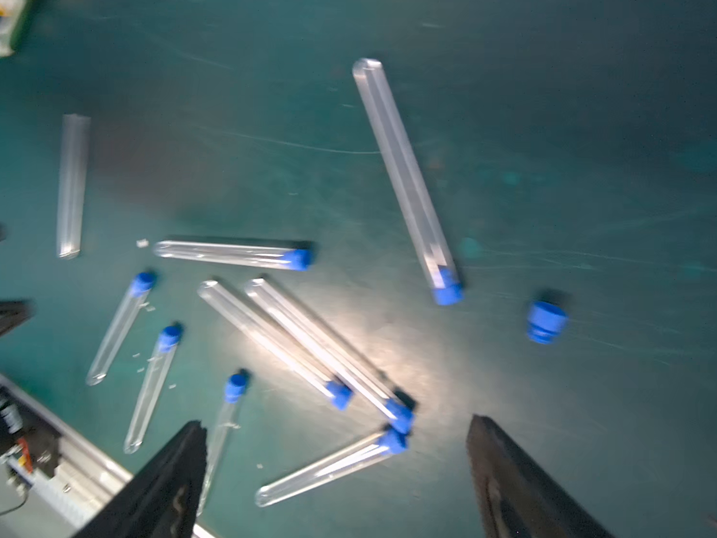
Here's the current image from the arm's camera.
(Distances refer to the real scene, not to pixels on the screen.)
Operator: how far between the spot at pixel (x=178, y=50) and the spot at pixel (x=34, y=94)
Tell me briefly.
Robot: 22.3 cm
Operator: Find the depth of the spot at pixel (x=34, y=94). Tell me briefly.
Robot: Approximately 33.2 cm.
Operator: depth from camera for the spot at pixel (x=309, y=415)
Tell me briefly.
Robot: I'd estimate 27.6 cm.
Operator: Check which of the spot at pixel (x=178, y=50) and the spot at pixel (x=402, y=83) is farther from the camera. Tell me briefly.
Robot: That's the spot at pixel (x=178, y=50).
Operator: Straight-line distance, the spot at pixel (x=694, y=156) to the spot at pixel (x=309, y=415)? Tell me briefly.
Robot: Roughly 28.8 cm.
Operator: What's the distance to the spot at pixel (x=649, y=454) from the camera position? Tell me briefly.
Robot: I'd say 20.5 cm.
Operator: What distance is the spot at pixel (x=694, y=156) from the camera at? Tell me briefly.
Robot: Somewhere near 17.9 cm.
